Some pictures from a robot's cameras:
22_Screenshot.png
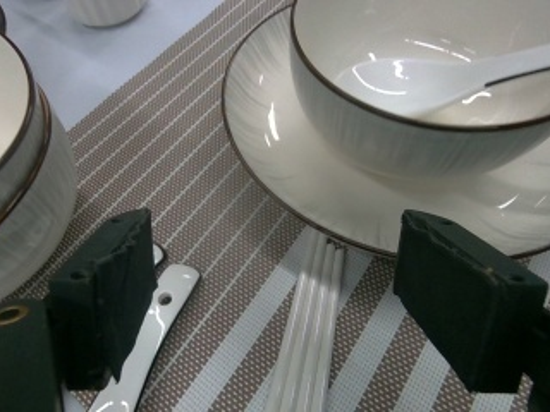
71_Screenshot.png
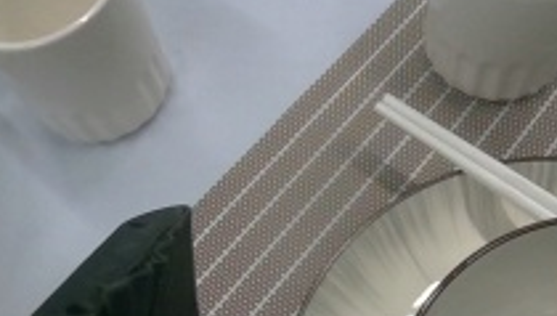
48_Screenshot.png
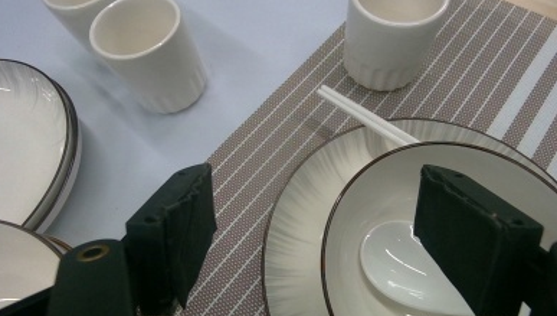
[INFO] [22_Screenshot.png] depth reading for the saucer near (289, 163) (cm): 19.0
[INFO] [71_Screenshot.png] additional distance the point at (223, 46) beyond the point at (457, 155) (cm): 8.7
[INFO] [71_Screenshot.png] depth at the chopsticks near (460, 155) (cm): 19.7
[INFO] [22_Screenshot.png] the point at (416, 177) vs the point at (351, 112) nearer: point at (351, 112)
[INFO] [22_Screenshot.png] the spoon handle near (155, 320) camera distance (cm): 14.7
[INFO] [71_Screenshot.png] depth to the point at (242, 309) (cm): 21.9
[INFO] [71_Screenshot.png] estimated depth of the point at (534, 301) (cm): 16.1
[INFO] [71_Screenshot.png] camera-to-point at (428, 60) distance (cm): 26.4
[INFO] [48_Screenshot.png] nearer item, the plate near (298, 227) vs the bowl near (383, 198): bowl
